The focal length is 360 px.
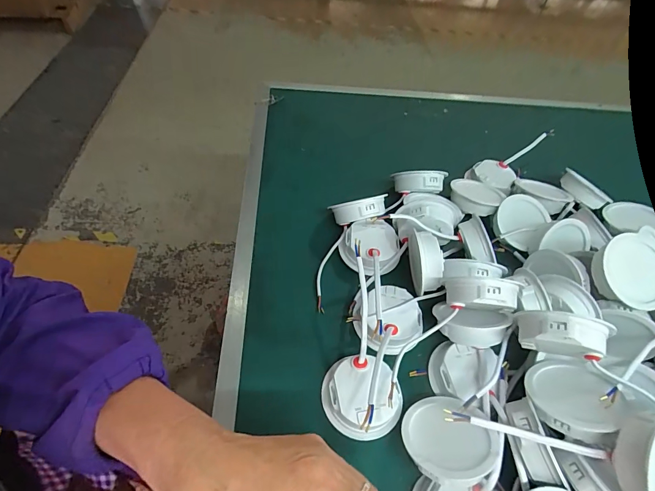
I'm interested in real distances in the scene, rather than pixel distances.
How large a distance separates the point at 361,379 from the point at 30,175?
5.562 ft

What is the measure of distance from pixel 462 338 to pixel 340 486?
0.205 m

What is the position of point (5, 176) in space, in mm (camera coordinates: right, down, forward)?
(-1260, -269, 1418)

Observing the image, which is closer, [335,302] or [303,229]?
[335,302]

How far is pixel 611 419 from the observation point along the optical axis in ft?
0.846

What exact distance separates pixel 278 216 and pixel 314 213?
0.046m

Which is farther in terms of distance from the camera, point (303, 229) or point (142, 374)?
point (303, 229)

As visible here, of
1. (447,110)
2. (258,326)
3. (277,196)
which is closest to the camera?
(258,326)

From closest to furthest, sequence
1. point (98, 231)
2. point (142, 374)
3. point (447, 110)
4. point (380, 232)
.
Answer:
point (142, 374), point (380, 232), point (447, 110), point (98, 231)

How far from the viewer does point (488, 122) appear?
64.5 cm

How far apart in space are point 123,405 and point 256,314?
163mm

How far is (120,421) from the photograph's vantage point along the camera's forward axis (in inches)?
8.13

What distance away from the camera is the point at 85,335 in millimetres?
254

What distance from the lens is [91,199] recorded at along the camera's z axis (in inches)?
56.10

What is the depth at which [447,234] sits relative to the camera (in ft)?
1.315

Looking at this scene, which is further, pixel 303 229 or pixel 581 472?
pixel 303 229

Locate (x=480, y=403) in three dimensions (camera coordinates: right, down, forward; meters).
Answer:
(0.129, 0.133, 0.305)

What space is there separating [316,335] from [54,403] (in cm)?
21.0

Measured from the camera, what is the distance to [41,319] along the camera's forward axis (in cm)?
25.2

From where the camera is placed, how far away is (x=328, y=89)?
0.649 meters

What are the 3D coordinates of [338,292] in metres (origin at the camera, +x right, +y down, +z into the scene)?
(0.012, 0.052, 0.399)

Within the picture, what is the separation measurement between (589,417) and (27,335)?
0.396 m

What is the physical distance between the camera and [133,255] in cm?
131.9
